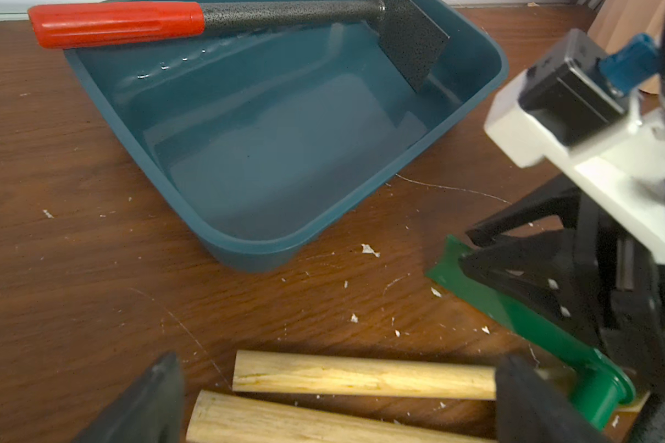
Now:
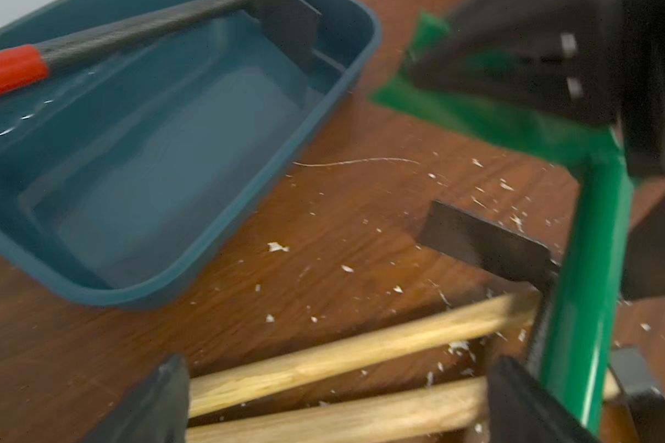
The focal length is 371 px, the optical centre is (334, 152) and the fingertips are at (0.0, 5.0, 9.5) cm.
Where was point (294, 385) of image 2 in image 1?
[374, 393]
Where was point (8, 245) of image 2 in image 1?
[153, 169]
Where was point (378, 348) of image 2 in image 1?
[467, 382]
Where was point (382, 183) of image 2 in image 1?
[478, 217]
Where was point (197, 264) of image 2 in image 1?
[304, 243]
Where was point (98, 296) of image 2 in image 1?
[223, 240]
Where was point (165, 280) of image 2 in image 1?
[281, 246]
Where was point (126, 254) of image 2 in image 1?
[235, 213]
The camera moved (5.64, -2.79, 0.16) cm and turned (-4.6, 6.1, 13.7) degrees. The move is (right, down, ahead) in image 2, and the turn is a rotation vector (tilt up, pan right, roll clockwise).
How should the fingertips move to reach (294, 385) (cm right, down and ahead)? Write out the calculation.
Match in image 1: (374, 393)
Lens distortion: small
Corrected for the turn = (374, 393) rotated by (4.6, -6.1, -13.7) degrees = (383, 340)
Disparity in x = 383 - 294 = 89 px
Pixels from centre = 383 - 334 = 49 px
Depth = (focal length * move right - pixels from centre * move ahead) / disparity = (371 * 5.64 - 49 * 0.16) / 89 = (2092.44 - 7.84) / 89 = 2084.6 / 89 = 23.4 cm
Right of the camera ~ -2.5 cm
Down from the camera ~ 13.6 cm
Offset = (right, down, depth) - fingertips = (-2.5, 13.6, 23.4) - (0.0, 5.0, 9.5) = (-2.5, 8.6, 13.9) cm
Between the fingers? no
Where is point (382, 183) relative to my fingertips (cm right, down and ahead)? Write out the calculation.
Match in image 1: (478, 217)
Lens distortion: small
Corrected for the turn = (478, 217) rotated by (4.6, -6.1, -13.7) degrees = (441, 155)
Disparity in x = 441 - 382 = 59 px
Pixels from centre = 441 - 334 = 107 px
Depth = (focal length * move right - pixels from centre * move ahead) / disparity = (371 * 5.64 - 107 * 0.16) / 59 = (2092.44 - 17.12) / 59 = 2075.32 / 59 = 35.2 cm
Right of the camera ~ 4.6 cm
Down from the camera ~ 2.7 cm
Offset = (right, down, depth) - fingertips = (4.6, 2.7, 35.2) - (0.0, 5.0, 9.5) = (4.6, -2.3, 25.7) cm
Between the fingers? no
